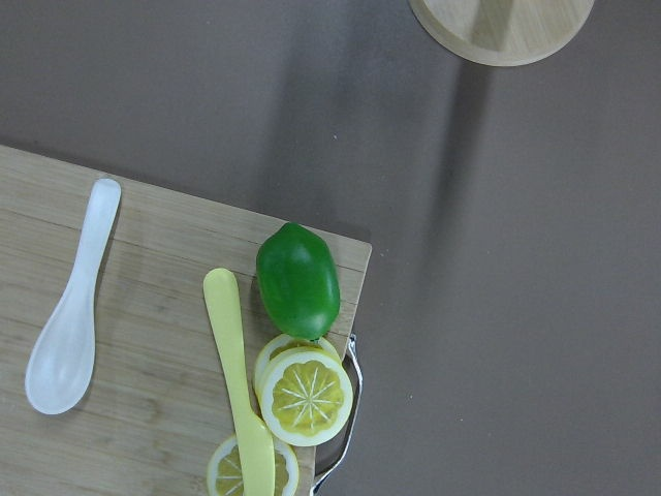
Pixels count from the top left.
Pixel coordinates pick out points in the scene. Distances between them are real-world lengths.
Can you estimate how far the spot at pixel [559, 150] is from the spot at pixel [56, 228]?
Measured in 3D, the distance from the spot at pixel [56, 228] to the spot at pixel [559, 150] is 35.9 cm.

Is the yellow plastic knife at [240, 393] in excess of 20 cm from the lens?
yes

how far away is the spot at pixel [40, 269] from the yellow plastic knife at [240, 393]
The segment joining the yellow plastic knife at [240, 393] and the spot at pixel [40, 269] has a length of 15.4 cm.

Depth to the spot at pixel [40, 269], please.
Seen from the camera, the spot at pixel [40, 269] lies at a depth of 31.2 cm.

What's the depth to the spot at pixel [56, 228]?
The camera sees the spot at pixel [56, 228] at a depth of 31.4 cm.

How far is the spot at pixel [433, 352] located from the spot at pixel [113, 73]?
The 3D distance between the spot at pixel [433, 352] and the spot at pixel [113, 73] comes to 30.3 cm.

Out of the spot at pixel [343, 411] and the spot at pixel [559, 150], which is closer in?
For the spot at pixel [343, 411] versus the spot at pixel [559, 150], closer to the camera is the spot at pixel [343, 411].

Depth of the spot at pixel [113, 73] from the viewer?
The spot at pixel [113, 73] appears at a camera distance of 34.0 cm.

